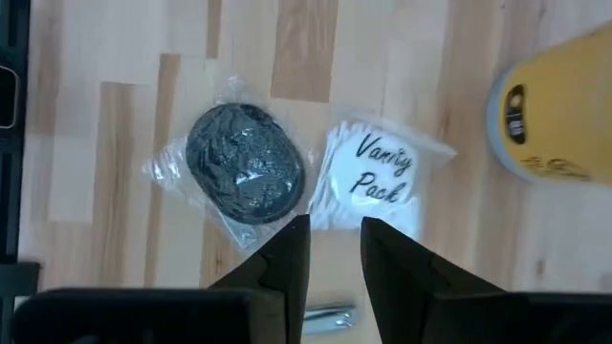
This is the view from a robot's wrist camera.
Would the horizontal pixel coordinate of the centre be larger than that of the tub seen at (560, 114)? no
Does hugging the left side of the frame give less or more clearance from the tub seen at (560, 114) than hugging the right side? more
